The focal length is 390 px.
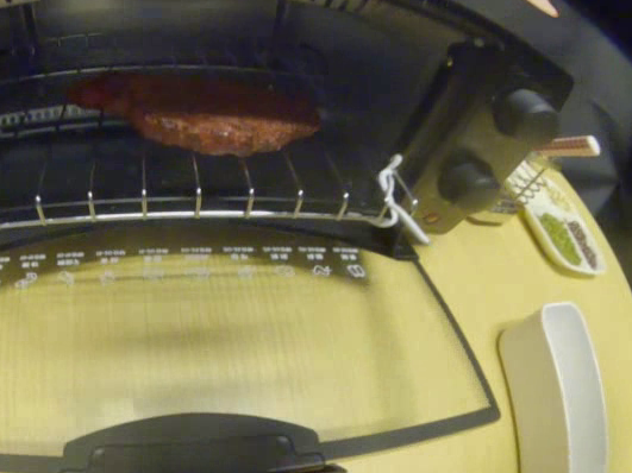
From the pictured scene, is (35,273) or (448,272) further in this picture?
(448,272)

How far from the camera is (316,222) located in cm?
22.6

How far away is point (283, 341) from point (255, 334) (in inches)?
0.62

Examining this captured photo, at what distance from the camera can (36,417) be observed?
11.8 centimetres

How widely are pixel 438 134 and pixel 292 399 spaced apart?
0.171 metres

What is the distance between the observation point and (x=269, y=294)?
0.208 metres

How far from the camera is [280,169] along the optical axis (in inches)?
8.32

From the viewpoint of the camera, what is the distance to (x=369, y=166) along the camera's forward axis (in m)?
0.219

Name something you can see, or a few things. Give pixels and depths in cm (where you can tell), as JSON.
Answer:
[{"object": "electric oven", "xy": [471, 142]}, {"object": "meat patty", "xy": [201, 113], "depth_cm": 19.0}]

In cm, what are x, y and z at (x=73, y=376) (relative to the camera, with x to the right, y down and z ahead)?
(-11.1, 7.3, 13.9)

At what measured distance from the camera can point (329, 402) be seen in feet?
0.584

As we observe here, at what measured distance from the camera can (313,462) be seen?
0.112 meters

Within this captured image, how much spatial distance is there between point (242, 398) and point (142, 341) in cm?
6.0

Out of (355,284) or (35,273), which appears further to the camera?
(355,284)

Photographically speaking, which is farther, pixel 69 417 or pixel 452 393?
pixel 452 393

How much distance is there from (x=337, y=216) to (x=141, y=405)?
0.153m

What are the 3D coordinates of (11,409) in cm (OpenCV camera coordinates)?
(-13.6, 8.8, 11.5)

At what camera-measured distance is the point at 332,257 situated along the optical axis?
241 mm
